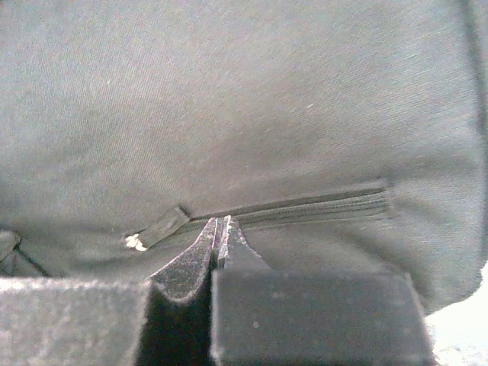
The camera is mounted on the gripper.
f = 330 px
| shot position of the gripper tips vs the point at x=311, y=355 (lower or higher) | higher |
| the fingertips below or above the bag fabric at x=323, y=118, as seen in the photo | below |
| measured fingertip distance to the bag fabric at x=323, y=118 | 6 centimetres |
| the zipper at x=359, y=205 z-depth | 13 centimetres |
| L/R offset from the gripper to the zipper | 6 centimetres to the right |
